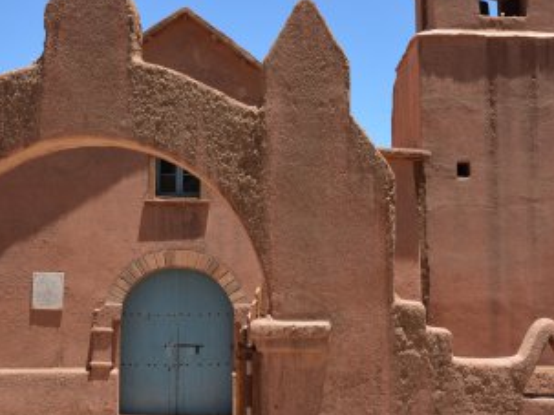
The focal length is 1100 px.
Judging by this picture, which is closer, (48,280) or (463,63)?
(463,63)

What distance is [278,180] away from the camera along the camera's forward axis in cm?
832

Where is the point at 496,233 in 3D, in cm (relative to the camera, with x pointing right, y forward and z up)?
(294, 1465, -34)

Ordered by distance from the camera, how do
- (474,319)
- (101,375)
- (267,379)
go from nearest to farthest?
1. (267,379)
2. (474,319)
3. (101,375)

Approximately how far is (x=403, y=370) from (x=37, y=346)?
1079 cm

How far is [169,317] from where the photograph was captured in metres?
18.2

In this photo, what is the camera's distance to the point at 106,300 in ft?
58.4

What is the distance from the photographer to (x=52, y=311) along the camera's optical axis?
17.8 m

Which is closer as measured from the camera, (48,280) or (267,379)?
(267,379)

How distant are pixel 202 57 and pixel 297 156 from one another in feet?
36.3

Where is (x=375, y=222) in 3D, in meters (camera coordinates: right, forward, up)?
(0.75, 8.29, -0.11)

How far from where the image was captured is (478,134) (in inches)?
583

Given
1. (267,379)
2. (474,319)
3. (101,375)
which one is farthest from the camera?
(101,375)

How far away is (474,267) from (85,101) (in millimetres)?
7506

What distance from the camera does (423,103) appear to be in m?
14.7

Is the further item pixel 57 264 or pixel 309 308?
pixel 57 264

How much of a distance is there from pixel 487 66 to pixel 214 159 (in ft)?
24.7

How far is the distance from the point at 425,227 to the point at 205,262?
4597 millimetres

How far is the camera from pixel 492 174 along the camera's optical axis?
14.8m

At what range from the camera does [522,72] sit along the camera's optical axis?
589 inches

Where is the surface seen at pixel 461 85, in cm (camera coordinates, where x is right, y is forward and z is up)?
(253, 1487, 167)

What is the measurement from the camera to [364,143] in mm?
8355

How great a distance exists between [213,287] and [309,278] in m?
10.0
